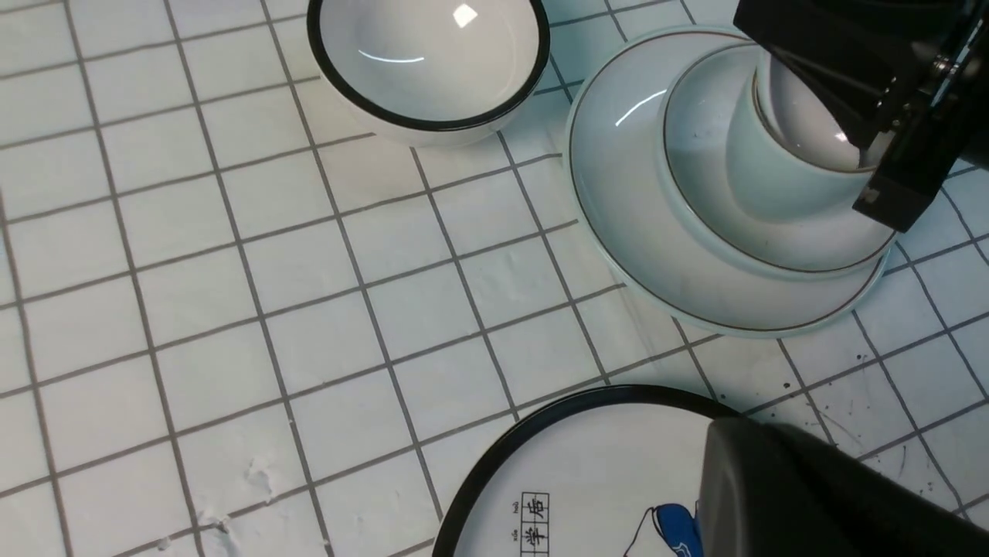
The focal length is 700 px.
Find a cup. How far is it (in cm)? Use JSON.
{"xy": [788, 188], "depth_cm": 32.1}
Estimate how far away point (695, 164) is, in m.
0.38
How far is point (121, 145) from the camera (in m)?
0.34
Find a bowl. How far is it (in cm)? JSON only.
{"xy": [430, 63], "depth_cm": 36.1}
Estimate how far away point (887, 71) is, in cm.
24.6
